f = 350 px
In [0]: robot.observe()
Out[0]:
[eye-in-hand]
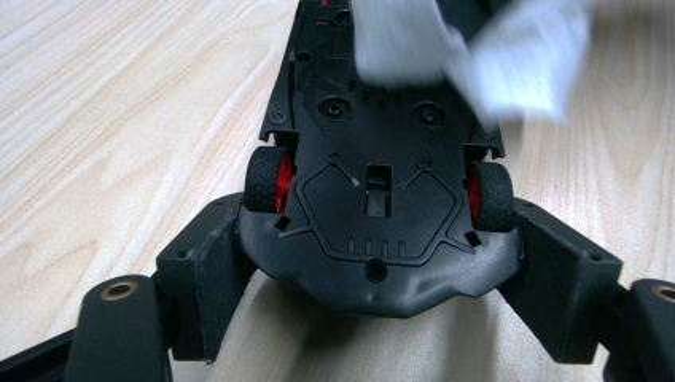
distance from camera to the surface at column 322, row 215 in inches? approx. 2.8 in
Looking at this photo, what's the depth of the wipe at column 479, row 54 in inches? approx. 3.4 in
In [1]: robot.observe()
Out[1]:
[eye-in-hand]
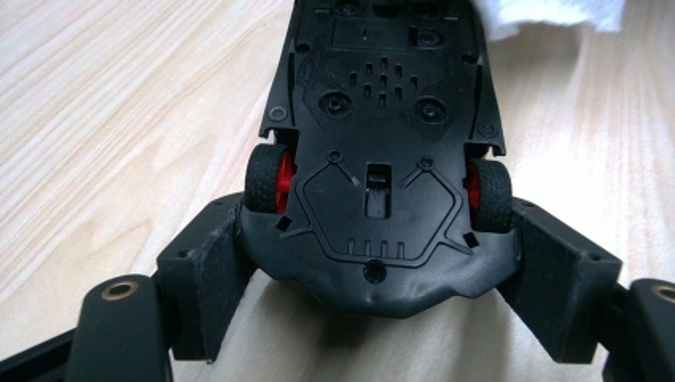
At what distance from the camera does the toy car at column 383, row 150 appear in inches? approx. 3.1 in
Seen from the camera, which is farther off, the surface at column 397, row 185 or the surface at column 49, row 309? the surface at column 49, row 309
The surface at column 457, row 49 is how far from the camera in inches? approx. 3.7 in
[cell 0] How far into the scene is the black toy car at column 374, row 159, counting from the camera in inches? approx. 3.1 in
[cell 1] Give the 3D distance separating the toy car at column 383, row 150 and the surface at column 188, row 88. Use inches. approx. 4.6 in
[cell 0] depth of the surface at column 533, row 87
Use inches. approx. 3.3 in
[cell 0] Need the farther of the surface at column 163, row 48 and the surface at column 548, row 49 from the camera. the surface at column 163, row 48
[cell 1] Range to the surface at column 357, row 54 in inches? approx. 3.7 in
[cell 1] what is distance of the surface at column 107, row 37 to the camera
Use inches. approx. 7.3 in
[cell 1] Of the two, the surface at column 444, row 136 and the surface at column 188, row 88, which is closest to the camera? the surface at column 444, row 136
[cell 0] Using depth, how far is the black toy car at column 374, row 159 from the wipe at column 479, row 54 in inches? approx. 1.6 in
